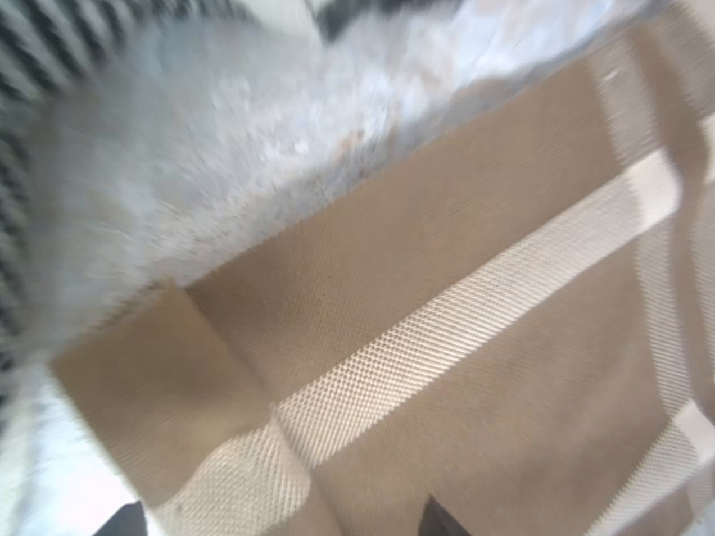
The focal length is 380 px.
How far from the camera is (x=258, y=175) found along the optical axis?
0.466 ft

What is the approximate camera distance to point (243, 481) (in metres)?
0.130

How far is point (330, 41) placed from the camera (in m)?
0.152

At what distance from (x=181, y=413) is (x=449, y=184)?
142 millimetres

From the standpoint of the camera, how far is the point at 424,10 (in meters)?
0.172

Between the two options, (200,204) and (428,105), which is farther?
(428,105)

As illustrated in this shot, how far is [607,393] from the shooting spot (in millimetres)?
238

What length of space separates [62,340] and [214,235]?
6.3 centimetres

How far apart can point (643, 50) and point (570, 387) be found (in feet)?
0.547

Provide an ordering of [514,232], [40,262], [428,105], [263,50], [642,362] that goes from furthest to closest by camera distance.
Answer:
[642,362] → [514,232] → [428,105] → [263,50] → [40,262]

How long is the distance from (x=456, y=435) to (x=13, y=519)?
184mm

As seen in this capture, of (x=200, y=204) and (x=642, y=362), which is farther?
(x=642, y=362)

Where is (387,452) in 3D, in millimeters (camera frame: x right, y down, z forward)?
(12, 79, 172)

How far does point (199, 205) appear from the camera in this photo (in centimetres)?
13.2

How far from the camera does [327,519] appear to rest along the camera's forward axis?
154 millimetres

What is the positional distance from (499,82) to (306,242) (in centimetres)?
11.5

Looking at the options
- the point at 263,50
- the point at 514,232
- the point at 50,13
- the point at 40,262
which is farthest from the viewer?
the point at 514,232

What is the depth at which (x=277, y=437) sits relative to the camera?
13.9 centimetres

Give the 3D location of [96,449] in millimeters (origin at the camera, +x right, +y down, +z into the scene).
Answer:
(-94, 62, 118)

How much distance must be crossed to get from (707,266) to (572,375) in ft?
0.375

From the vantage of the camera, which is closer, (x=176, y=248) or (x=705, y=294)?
(x=176, y=248)

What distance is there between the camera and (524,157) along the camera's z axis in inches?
7.81

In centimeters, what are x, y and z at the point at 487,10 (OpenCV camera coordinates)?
(5.4, -10.5, 18.7)
